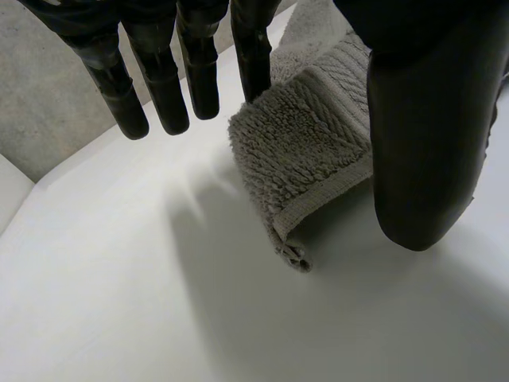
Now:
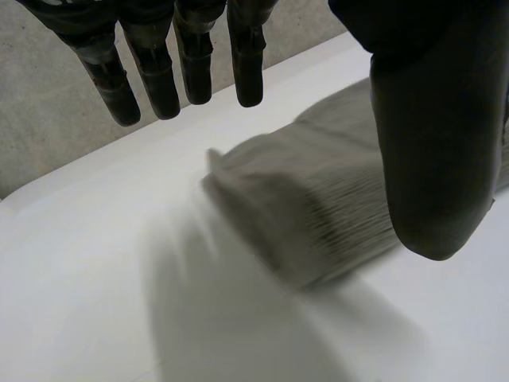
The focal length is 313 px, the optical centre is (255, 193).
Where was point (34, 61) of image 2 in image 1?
[41, 42]
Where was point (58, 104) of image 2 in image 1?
[71, 83]
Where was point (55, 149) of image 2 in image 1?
[75, 129]
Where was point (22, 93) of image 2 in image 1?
[35, 76]
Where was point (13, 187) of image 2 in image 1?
[43, 171]
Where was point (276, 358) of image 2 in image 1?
[286, 260]
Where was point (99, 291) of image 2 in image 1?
[115, 235]
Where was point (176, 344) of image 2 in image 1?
[186, 265]
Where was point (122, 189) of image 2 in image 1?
[136, 149]
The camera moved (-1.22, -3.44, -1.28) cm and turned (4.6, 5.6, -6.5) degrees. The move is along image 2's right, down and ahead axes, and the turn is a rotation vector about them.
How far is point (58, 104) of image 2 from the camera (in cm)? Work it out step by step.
Match in image 1: (71, 83)
Lens distortion: small
Corrected for the turn = (71, 83) rotated by (-4.6, -5.6, 6.5) degrees = (46, 82)
Disparity in y = 82 − 104 = -22 px
Pixels from centre = 82 − 193 = -111 px
Depth = (focal length × move down − pixels from centre × move ahead) ÷ disparity = (313 × (-3.44) − (-111) × (-1.28)) ÷ (-22) = (-1076.72 − 142.08) ÷ (-22) = -1218.8 ÷ (-22) = 55.4 cm
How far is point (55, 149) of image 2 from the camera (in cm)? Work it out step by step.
Match in image 1: (75, 129)
Lens distortion: small
Corrected for the turn = (75, 129) rotated by (-4.6, -5.6, 6.5) degrees = (43, 129)
Disparity in y = 129 − 149 = -20 px
Pixels from centre = 129 − 193 = -64 px
Depth = (focal length × move down − pixels from centre × move ahead) ÷ disparity = (313 × (-3.44) − (-64) × (-1.28)) ÷ (-20) = (-1076.72 − 81.92) ÷ (-20) = -1158.64 ÷ (-20) = 57.9 cm
